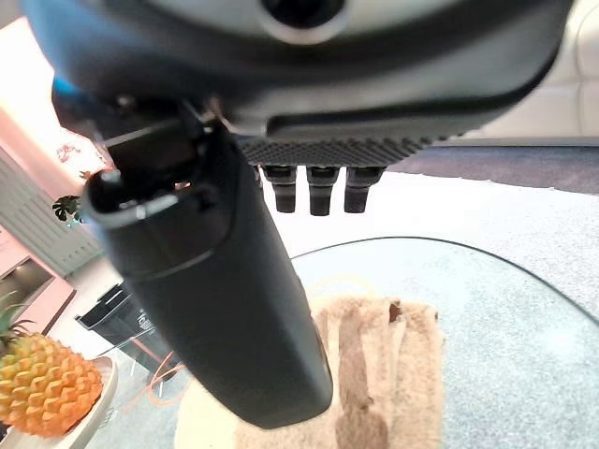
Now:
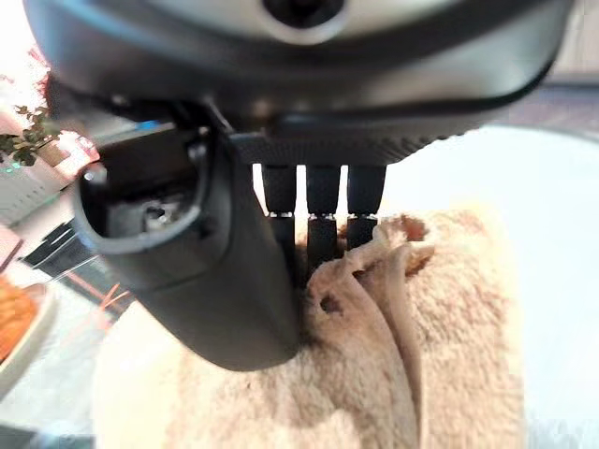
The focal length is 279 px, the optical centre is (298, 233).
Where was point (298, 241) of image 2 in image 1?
hidden
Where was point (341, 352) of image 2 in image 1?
out of view
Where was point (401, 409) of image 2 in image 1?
out of view
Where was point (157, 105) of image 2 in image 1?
on the gripper
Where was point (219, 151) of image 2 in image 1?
on the gripper
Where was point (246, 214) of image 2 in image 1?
on the gripper
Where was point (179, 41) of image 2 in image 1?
on the gripper
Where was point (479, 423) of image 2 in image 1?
out of view
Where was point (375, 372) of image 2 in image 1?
out of view
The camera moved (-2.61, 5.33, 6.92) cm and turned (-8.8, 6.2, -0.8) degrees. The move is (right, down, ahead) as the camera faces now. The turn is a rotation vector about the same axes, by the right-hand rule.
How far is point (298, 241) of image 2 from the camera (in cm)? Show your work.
Same point in image 1: hidden, so can't triangulate
Depth ≈ 12.5 cm
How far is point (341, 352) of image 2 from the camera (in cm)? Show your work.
Same point in image 1: out of view, so can't triangulate
Depth ≈ 10.2 cm
